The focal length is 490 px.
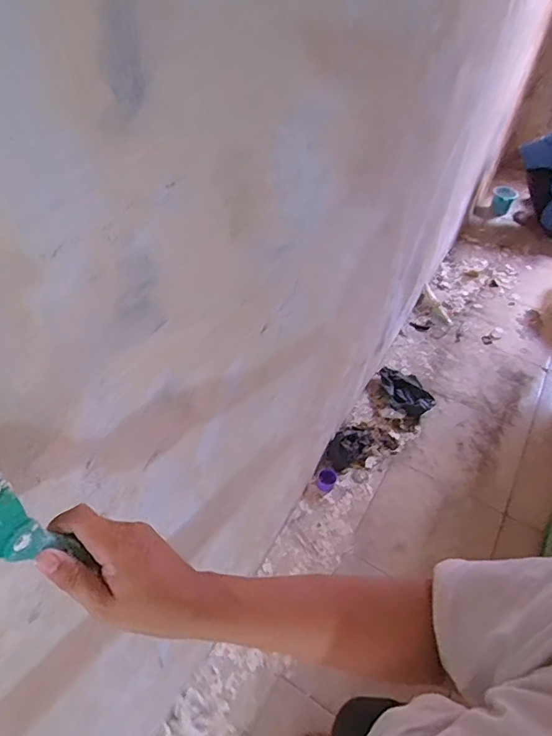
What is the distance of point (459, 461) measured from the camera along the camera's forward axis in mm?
1814

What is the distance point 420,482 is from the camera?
5.688ft

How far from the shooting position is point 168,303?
1.638ft

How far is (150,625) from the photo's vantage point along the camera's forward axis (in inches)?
15.04

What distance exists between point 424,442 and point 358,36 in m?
1.39

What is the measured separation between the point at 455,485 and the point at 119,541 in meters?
1.55

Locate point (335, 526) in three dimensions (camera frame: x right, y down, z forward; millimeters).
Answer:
(198, 530, 1629)

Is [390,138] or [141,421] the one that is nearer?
[141,421]

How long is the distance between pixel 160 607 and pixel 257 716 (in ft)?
3.67

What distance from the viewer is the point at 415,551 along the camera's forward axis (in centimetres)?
153.0

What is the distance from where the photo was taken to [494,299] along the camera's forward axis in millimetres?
2465

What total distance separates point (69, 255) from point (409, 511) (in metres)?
1.56

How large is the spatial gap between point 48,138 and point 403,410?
177.6 centimetres

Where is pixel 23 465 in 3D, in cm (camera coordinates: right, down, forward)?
(-20.4, 7.9, 39.4)

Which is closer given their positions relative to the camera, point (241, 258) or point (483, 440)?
point (241, 258)

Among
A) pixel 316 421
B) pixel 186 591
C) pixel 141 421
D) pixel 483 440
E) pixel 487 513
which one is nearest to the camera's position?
pixel 186 591

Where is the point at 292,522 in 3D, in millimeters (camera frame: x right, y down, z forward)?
(54, 509, 1610)

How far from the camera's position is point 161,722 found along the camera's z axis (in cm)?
122.8

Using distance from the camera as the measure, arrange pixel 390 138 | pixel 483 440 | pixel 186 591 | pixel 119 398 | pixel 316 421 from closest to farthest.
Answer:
pixel 186 591 < pixel 119 398 < pixel 390 138 < pixel 316 421 < pixel 483 440

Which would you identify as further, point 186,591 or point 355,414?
point 355,414

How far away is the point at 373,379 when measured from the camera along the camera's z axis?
2.04 metres

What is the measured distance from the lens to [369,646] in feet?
1.35

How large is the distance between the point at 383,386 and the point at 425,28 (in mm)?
1250
